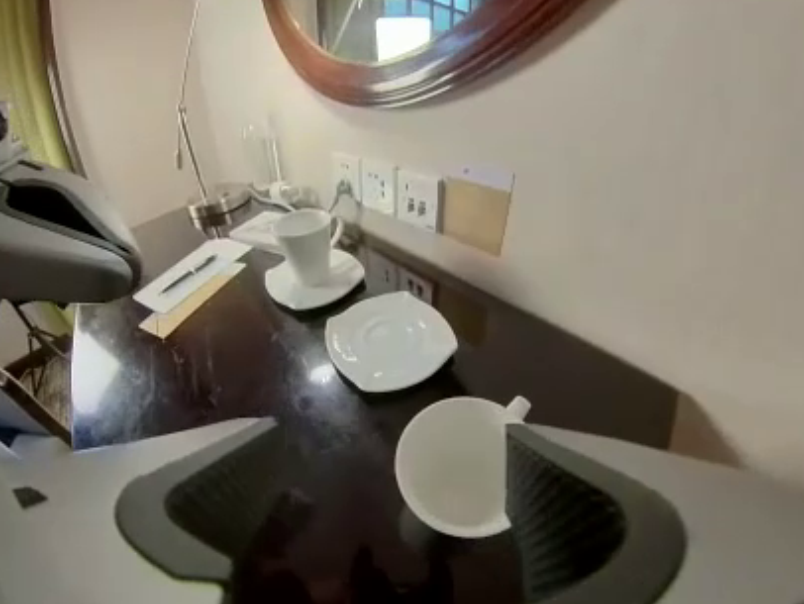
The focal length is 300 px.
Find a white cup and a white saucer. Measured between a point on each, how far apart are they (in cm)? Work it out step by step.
White cup: at (303, 236), depth ≈ 36.9 cm
White saucer: at (387, 343), depth ≈ 34.0 cm
Difference across the image ≈ 16.7 cm
Depth difference = 36.9 − 34.0 = 2.9 cm
Straight-line distance = √(difference across the image² + depth difference²) = √(16.7² + 2.9²) = 16.9 cm
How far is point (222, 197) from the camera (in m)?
0.721
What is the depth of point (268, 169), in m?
0.801
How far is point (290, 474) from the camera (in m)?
0.224
